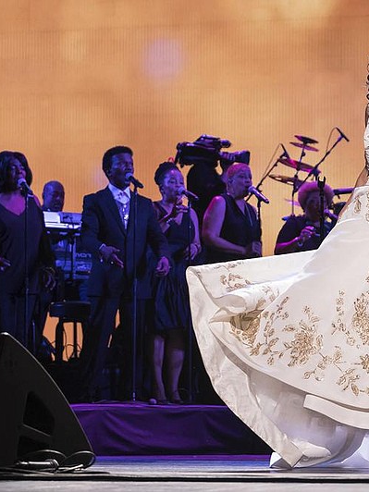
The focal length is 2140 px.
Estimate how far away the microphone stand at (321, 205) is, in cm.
1171.9
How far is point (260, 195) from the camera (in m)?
13.789
